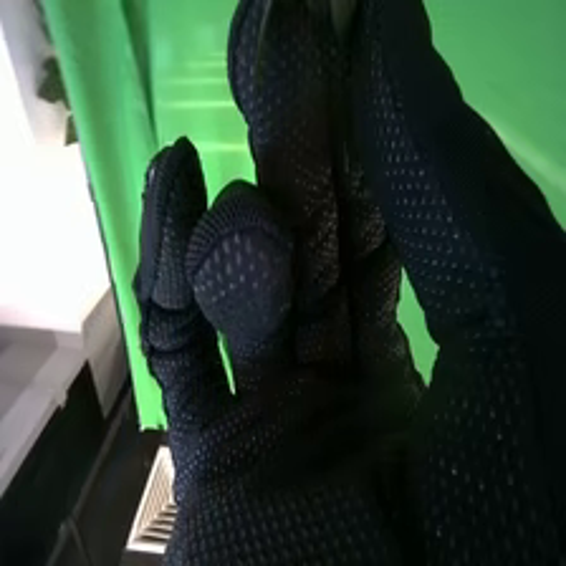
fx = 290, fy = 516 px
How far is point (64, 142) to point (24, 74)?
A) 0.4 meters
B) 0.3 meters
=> A) 0.4 meters
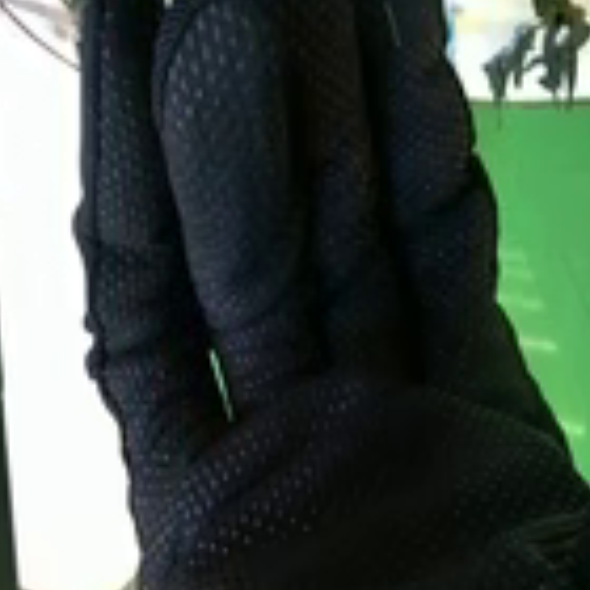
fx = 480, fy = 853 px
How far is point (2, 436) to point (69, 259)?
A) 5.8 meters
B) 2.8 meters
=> B) 2.8 meters
